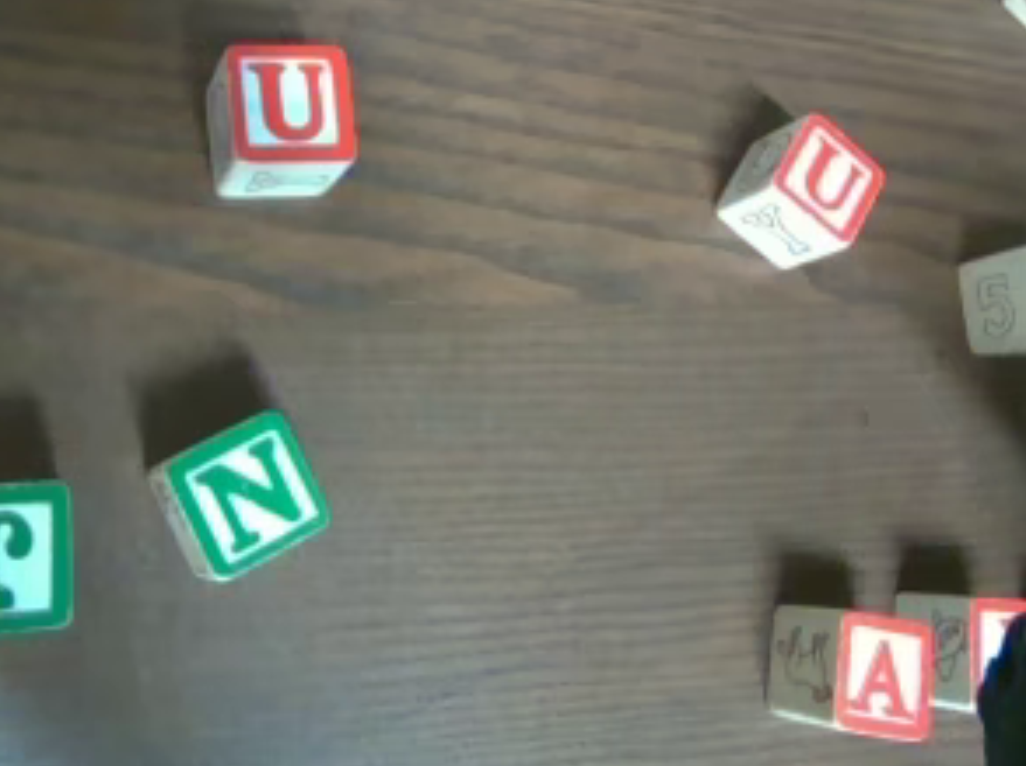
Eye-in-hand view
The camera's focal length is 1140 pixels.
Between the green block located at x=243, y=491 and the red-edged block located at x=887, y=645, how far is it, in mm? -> 177 millimeters.
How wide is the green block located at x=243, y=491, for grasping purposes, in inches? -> 1.3 inches.
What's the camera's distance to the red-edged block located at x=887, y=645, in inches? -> 11.8 inches.
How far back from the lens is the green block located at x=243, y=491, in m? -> 0.252 meters.
